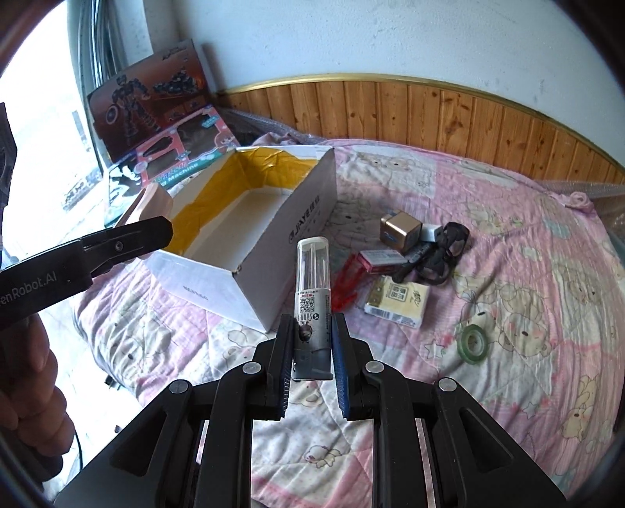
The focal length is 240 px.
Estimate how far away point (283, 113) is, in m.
0.715
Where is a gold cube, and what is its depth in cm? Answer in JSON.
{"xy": [400, 231], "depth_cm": 34.0}
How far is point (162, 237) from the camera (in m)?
0.120
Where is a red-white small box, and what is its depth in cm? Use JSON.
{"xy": [381, 258], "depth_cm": 32.7}
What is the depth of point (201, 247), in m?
0.441
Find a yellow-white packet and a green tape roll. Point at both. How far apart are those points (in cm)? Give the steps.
Yellow-white packet: pixel (397, 299), depth ≈ 28.4 cm
Green tape roll: pixel (475, 344), depth ≈ 24.2 cm
Difference in the image plane ≈ 12.0 cm
Depth difference = 28.4 - 24.2 = 4.2 cm
Straight-line distance = √(difference in the image plane² + depth difference²) = √(12.0² + 4.2²) = 12.7 cm
